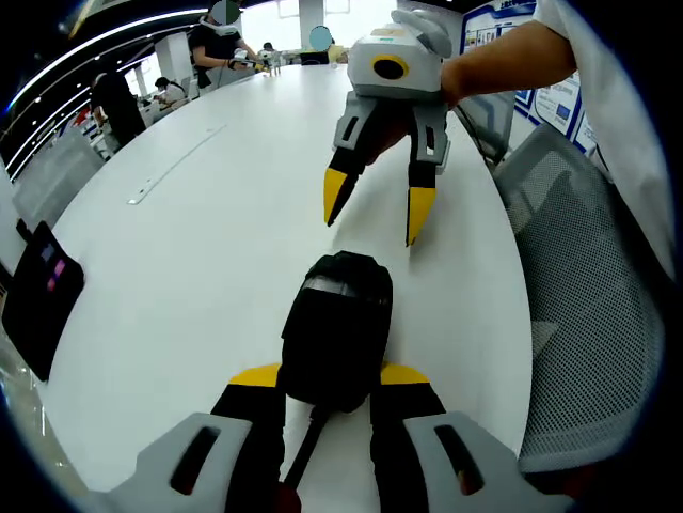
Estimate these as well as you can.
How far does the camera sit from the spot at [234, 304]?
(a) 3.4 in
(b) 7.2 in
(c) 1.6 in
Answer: (b) 7.2 in
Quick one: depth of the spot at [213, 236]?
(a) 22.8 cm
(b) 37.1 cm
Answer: (a) 22.8 cm
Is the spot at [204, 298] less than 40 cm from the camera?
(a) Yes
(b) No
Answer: (a) Yes
